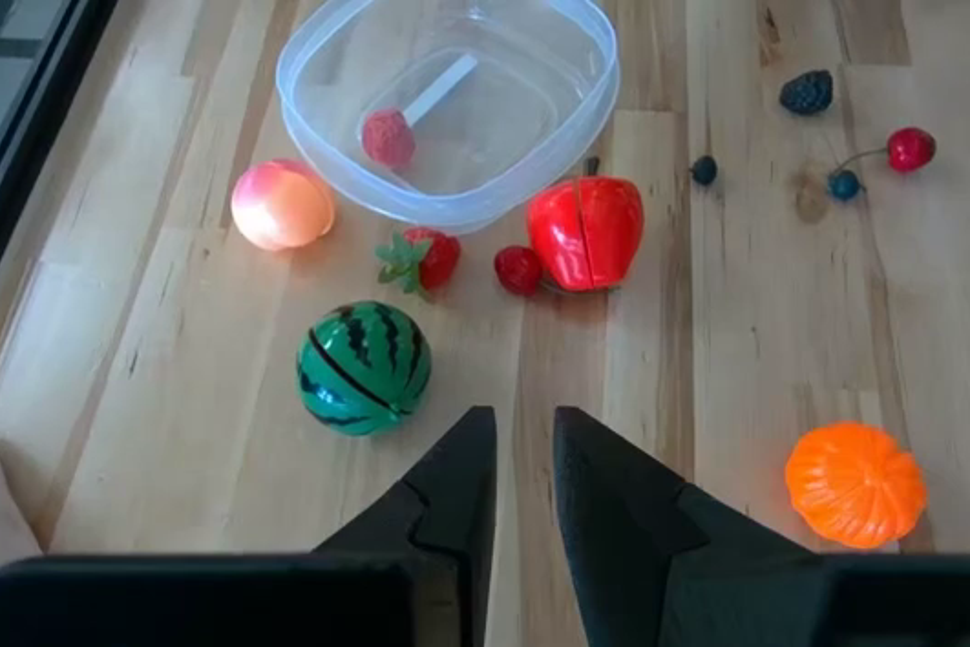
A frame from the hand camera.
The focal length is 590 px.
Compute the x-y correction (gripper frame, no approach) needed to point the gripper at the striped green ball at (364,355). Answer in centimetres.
6.0 centimeters to the left / 3.8 centimeters down
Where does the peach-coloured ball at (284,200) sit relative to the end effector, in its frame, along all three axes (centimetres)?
11.4 centimeters to the left / 1.6 centimeters up / 21.7 centimeters forward
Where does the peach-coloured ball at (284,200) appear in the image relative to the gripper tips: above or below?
above
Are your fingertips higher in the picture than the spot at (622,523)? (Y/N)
Y
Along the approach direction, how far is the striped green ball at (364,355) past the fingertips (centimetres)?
13.6 centimeters
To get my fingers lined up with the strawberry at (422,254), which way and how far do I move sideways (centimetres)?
4.1 centimeters to the left
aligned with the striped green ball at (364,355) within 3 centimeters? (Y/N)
N
